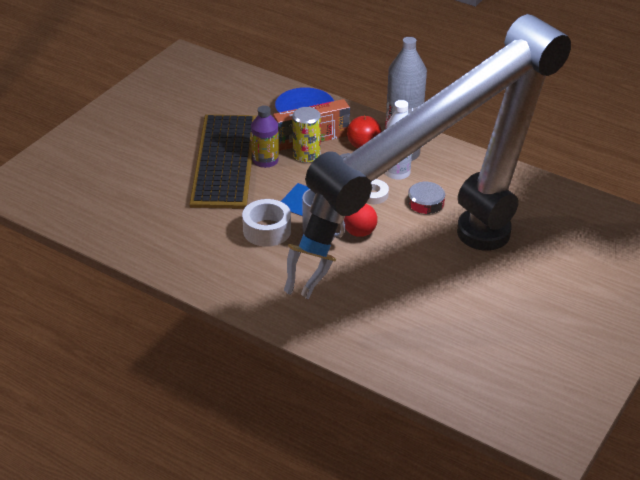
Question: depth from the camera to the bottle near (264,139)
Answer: about 2.75 metres

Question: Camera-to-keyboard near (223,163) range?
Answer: about 2.79 metres

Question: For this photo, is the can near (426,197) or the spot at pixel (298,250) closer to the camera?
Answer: the spot at pixel (298,250)

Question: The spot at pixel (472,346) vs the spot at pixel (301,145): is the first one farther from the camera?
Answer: nope

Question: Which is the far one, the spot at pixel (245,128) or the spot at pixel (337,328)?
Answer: the spot at pixel (245,128)

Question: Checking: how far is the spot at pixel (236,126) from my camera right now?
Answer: about 2.91 metres

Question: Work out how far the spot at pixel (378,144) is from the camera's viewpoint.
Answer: about 2.28 metres

